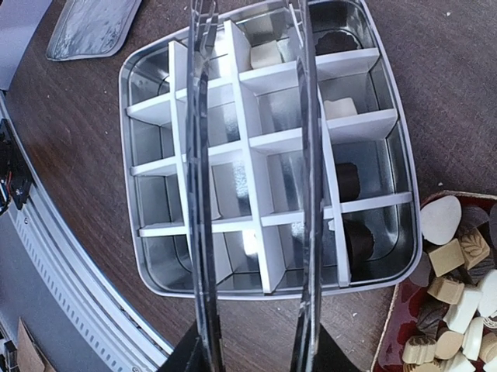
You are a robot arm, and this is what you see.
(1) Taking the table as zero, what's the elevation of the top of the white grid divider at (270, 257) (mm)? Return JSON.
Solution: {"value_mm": 53}
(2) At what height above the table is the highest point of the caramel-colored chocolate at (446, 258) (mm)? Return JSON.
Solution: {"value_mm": 22}
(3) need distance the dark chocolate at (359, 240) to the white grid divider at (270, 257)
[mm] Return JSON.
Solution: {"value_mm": 55}
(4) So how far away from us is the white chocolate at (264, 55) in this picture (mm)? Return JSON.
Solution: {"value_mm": 170}
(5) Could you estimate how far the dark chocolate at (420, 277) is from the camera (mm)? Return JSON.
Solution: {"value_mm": 152}
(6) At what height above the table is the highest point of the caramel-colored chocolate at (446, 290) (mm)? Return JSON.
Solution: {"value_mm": 27}
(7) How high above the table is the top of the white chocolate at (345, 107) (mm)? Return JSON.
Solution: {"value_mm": 44}
